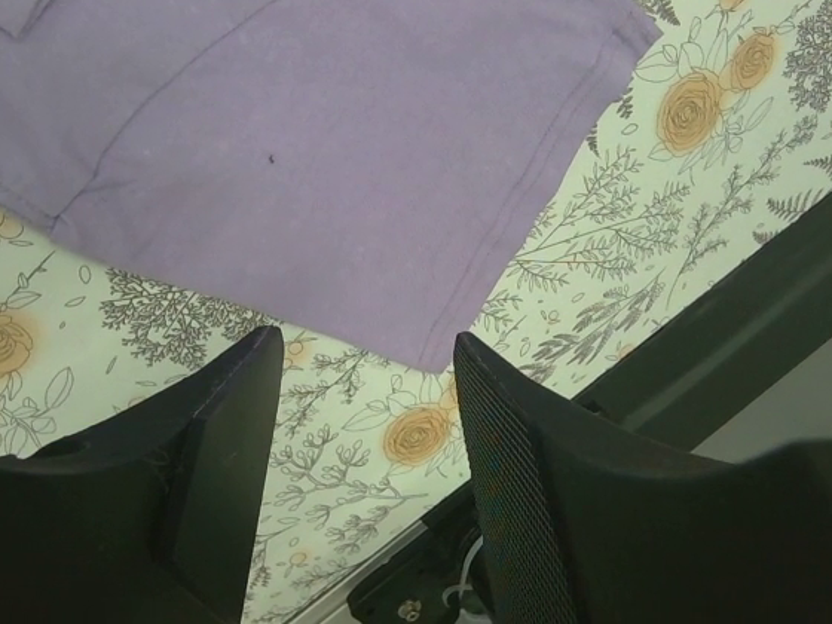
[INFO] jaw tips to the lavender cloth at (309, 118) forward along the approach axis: 108 mm
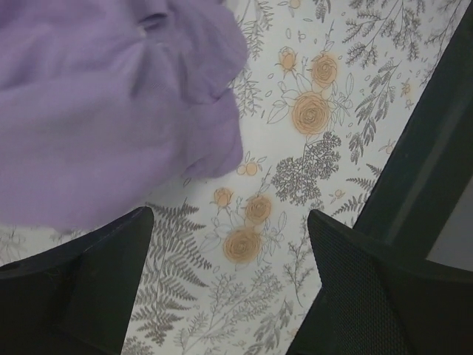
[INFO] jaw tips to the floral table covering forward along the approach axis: 166 mm
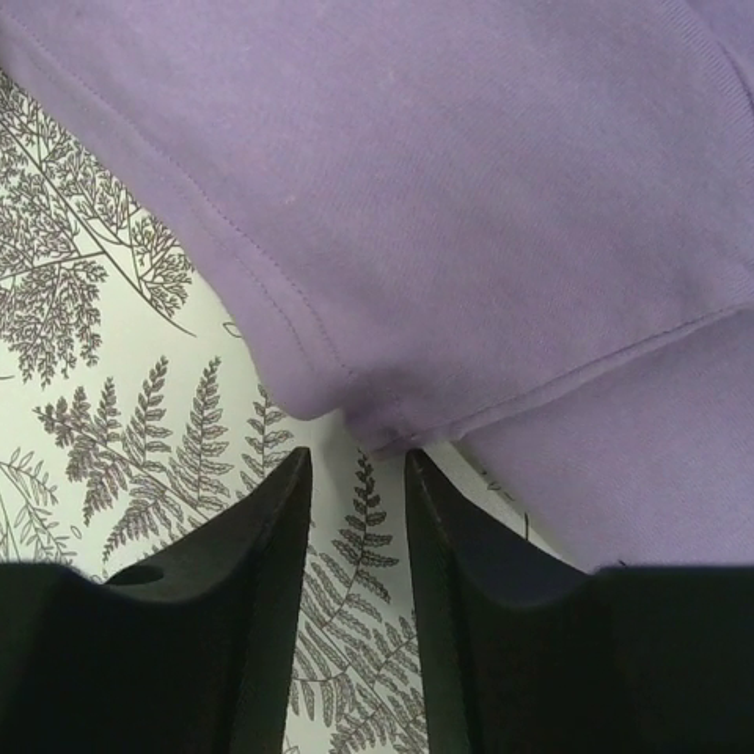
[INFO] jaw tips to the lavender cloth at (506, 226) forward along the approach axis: 22 mm
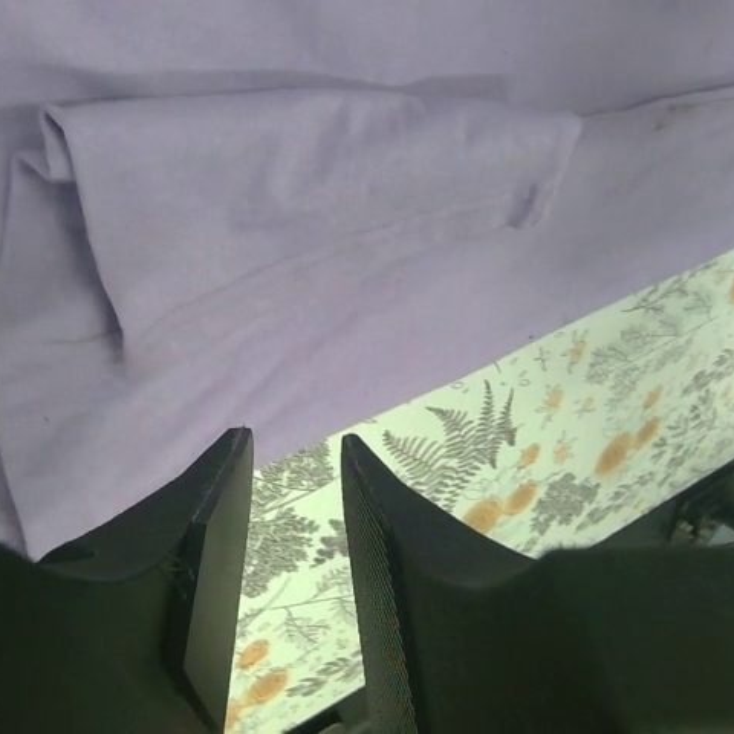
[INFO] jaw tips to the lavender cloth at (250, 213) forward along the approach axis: 90 mm
